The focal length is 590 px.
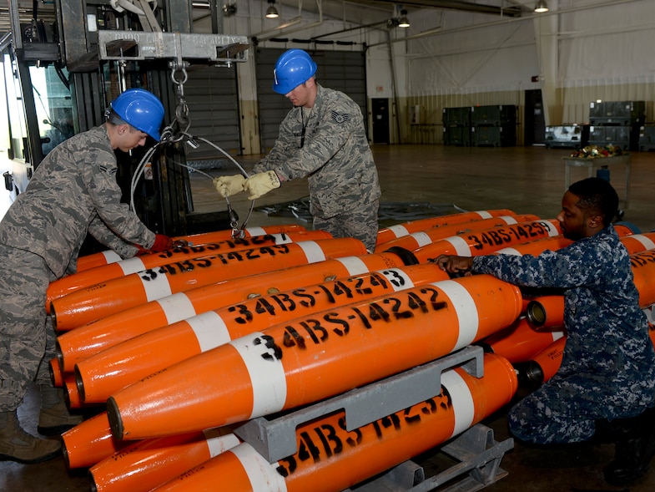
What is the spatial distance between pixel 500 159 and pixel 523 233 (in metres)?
14.4

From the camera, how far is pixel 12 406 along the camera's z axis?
333 centimetres

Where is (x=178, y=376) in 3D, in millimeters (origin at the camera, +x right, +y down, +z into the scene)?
(-593, 517, 2323)

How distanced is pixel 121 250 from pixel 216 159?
17.0 meters

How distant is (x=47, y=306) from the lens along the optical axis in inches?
139

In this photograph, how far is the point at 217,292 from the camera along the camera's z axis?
3.26 m

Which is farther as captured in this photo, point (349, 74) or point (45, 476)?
point (349, 74)

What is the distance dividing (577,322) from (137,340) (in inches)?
87.0

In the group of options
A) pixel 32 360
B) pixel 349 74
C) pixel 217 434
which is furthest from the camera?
pixel 349 74

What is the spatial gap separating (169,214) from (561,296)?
363 centimetres

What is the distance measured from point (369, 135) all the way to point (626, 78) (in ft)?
38.5

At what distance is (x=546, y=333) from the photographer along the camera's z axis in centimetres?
399

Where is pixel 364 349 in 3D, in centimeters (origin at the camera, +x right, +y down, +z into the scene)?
(16, 45, 257)

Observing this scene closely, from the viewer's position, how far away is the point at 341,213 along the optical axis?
466 centimetres

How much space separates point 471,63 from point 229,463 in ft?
84.0

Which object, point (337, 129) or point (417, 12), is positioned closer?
point (337, 129)

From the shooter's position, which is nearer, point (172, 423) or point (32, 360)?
point (172, 423)

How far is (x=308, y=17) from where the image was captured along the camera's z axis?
82.8 ft

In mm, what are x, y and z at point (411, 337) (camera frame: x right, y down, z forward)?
(388, 423, 2701)

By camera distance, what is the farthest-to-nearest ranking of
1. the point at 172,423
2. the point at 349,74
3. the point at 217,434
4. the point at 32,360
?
the point at 349,74 → the point at 32,360 → the point at 217,434 → the point at 172,423

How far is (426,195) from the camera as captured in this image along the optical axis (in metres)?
11.7

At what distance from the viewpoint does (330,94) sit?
434cm

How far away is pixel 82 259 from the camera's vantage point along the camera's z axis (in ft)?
13.9
